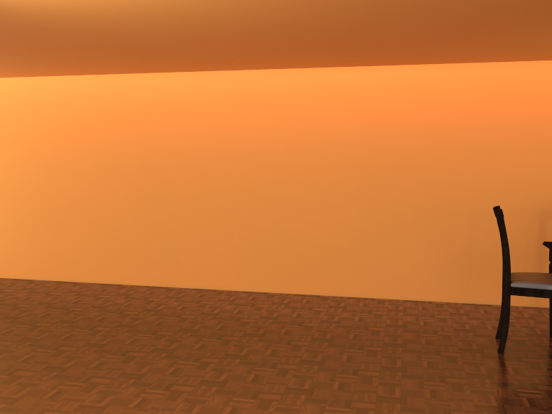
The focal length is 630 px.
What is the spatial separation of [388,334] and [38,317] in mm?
2313

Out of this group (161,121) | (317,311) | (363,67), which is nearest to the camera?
(317,311)

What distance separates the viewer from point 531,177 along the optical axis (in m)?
4.61

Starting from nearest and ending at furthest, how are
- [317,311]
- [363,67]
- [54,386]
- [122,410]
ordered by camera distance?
[122,410] < [54,386] < [317,311] < [363,67]

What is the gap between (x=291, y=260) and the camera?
5016 millimetres

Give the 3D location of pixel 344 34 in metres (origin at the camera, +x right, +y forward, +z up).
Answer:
(0.35, 3.22, 0.88)

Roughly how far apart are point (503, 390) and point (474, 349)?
62cm

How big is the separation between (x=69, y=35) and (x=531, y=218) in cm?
338

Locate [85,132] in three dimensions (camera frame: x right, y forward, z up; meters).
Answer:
(-1.62, 5.29, 0.63)

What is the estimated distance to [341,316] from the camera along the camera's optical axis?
4336mm

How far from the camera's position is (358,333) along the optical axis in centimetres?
394

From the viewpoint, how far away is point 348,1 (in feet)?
8.30

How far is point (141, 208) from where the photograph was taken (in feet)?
17.2

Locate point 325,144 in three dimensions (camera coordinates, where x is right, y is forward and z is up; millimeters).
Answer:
(382, 4891, 488)

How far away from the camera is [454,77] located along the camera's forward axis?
15.3 feet

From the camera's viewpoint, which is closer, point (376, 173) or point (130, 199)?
point (376, 173)

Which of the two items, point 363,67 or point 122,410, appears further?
point 363,67

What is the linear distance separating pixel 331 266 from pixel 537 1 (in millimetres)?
2794

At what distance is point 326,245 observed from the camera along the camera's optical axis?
16.2ft

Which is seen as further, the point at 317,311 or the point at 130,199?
the point at 130,199

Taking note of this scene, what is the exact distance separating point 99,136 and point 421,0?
345 cm

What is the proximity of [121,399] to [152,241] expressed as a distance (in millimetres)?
2494

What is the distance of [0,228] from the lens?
553 cm
